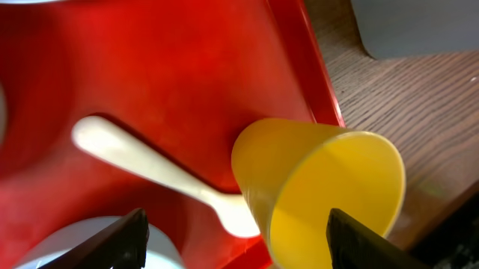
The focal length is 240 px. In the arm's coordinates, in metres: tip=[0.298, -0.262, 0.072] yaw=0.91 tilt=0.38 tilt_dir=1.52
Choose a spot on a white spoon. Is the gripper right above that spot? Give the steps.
White spoon: at (100, 138)
Going straight down, the gripper lands at: (202, 157)
Error right in the picture ≈ -0.059 m
Error up in the picture ≈ 0.020 m
Picture right, in the arm's axes = (cos(yaw), sin(yaw)) = (cos(0.91), sin(0.91)) = (0.614, 0.790)
Picture up, in the arm's axes = (-sin(yaw), cos(yaw)) = (-0.790, 0.614)
Move = error right × picture right + error up × picture up = -0.059 × (0.614, 0.790) + 0.020 × (-0.790, 0.614) = (-0.052, -0.034) m
Goal = tip + move = (0.298, -0.262) + (-0.052, -0.034) = (0.246, -0.296) m
Distance to move = √((-0.052)² + (-0.034)²) = 0.062 m
Lined up (within 0.02 m)? 0.062 ≥ 0.02, so no
